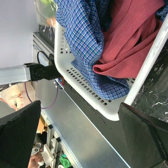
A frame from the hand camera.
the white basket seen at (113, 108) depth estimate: 12 in
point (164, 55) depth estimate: 11 in
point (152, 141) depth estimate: 3 in
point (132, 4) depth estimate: 8 in
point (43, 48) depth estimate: 27 in
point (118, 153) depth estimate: 18 in
